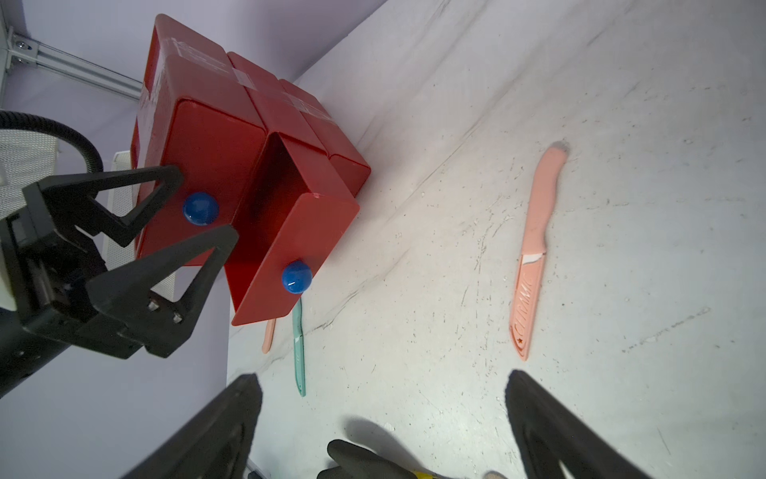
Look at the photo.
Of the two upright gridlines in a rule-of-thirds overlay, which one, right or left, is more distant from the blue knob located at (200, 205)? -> right
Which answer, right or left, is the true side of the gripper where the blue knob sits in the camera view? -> left
